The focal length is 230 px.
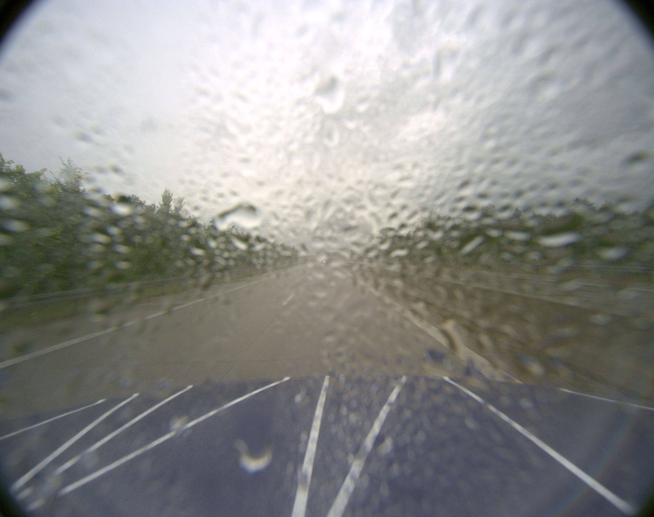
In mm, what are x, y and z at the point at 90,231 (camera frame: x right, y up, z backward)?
(-11657, 1465, -11257)

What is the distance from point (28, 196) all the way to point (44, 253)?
7.92 feet

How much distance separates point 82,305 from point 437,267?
34.1m

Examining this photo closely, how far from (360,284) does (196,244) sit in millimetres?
15420

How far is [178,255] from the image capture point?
17800 millimetres

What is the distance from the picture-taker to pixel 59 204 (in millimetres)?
10627

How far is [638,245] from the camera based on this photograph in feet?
47.4

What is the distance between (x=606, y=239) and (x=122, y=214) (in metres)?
91.4

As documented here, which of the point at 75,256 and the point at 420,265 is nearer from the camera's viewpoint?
the point at 75,256

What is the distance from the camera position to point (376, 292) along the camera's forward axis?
10.7 m

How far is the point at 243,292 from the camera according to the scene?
12.2 m

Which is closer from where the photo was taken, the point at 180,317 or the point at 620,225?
the point at 180,317

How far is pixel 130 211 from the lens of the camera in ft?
212

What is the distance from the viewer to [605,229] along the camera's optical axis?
16253 mm

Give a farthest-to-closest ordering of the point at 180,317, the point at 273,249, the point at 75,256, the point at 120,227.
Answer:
1. the point at 120,227
2. the point at 273,249
3. the point at 75,256
4. the point at 180,317

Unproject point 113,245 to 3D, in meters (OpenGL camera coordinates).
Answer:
(-11.45, 0.82, -12.23)

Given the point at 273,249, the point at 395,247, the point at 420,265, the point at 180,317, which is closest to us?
the point at 180,317

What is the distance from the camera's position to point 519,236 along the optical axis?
22.9 meters

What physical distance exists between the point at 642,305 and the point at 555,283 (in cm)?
613

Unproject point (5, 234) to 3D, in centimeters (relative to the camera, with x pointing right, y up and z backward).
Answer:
(-1240, 103, -881)

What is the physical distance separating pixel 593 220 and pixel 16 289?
3193cm

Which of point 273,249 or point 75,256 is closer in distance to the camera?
point 75,256

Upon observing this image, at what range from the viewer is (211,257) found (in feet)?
72.0
